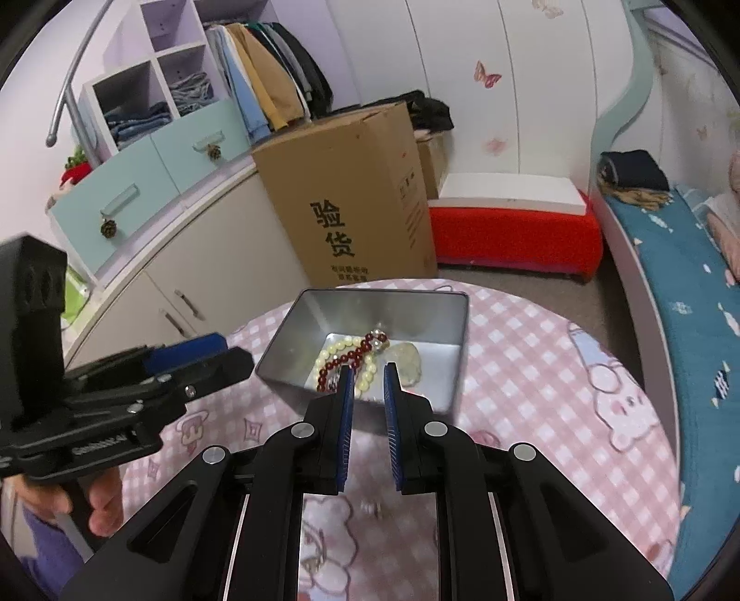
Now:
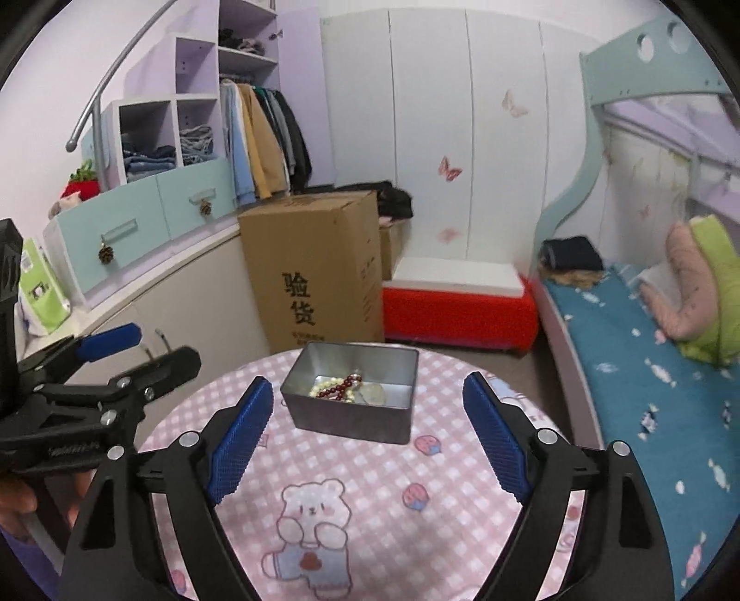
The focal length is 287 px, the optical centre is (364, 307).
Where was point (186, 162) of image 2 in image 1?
[183, 112]
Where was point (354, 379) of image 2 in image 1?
[375, 339]
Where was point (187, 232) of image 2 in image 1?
[198, 182]
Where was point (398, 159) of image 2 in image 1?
[427, 68]
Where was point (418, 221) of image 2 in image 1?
[460, 132]
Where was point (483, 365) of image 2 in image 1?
[545, 294]
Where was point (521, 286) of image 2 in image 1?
[582, 203]
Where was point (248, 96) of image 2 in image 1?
[241, 34]
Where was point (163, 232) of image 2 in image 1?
[170, 188]
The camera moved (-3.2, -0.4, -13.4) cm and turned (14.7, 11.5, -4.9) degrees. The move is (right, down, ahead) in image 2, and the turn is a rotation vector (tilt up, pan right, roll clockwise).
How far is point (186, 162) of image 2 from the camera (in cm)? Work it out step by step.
Same point in image 1: (183, 112)
Lens distortion: too large to triangulate
Depth ≈ 80.7 cm
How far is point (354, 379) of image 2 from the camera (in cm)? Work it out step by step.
Same point in image 1: (375, 339)
Lens distortion: small
Corrected for the turn = (375, 339) rotated by (-14.7, -11.5, 4.9) degrees = (309, 417)
Shift in x = 309 − 354 = -45 px
Pixels from centre = 309 − 364 = -55 px
Depth = (focal length × move right − pixels from centre × move ahead) ÷ shift = (287 × (-3.2) − (-55) × (-13.4)) ÷ (-45) = (-918.4 − 737) ÷ (-45) = -1655.4 ÷ (-45) = 36.8 cm
